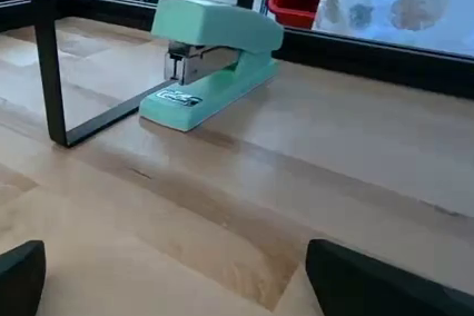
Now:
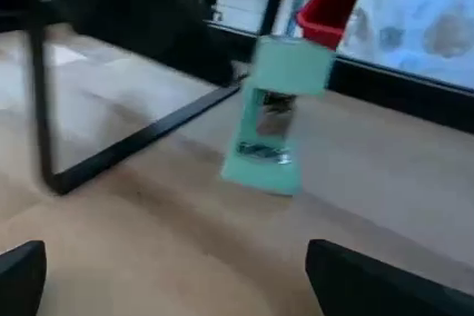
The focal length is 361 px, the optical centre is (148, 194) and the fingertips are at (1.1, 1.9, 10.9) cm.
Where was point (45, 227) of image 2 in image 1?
[44, 208]
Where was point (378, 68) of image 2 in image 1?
[349, 39]
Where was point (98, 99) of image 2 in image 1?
[80, 90]
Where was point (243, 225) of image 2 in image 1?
[231, 187]
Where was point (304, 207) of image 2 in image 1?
[286, 169]
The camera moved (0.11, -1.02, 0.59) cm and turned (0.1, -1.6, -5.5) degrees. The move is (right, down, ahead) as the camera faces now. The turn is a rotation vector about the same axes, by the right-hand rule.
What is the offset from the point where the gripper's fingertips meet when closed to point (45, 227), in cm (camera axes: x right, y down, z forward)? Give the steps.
Match in image 1: (44, 208)
Lens distortion: small
With the camera's turn undone = (44, 208) rotated by (-0.1, 1.6, 5.5) degrees = (54, 199)
Disparity in y = 199 - 227 = -28 px
Pixels from centre = 199 - 194 = 5 px
Depth = (focal length × move down - pixels from centre × move ahead) / disparity = (361 × (-1.02) - 5 × 0.59) / (-28) = (-368.22 - 2.95) / (-28) = -371.17 / (-28) = 13.3 cm
Right of the camera = (x - centre x) × depth / focal length = (45 - 148) × 13.3 / 361 = -3.8 cm
Down from the camera = (y - centre y) × depth / focal length = (227 - 194) × 13.3 / 361 = 1.2 cm
Offset = (right, down, depth) - fingertips = (-3.8, 1.2, 13.3) - (1.1, 1.9, 10.9) = (-4.9, -0.7, 2.4) cm
Between the fingers? no
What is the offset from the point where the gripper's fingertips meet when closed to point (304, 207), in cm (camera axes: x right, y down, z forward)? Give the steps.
Match in image 1: (286, 169)
Lens distortion: small
With the camera's turn undone = (286, 169) rotated by (-0.1, 1.6, 5.5) degrees = (299, 183)
Disparity in y = 183 - 207 = -24 px
Pixels from centre = 183 - 194 = -11 px
Depth = (focal length × move down - pixels from centre × move ahead) / disparity = (361 × (-1.02) - (-11) × 0.59) / (-24) = (-368.22 - (-6.49)) / (-24) = -361.73 / (-24) = 15.1 cm
Right of the camera = (x - centre x) × depth / focal length = (304 - 148) × 15.1 / 361 = 6.5 cm
Down from the camera = (y - centre y) × depth / focal length = (207 - 194) × 15.1 / 361 = 0.5 cm
Offset = (right, down, depth) - fingertips = (6.5, 0.5, 15.1) - (1.1, 1.9, 10.9) = (5.4, -1.4, 4.2) cm
Between the fingers? no
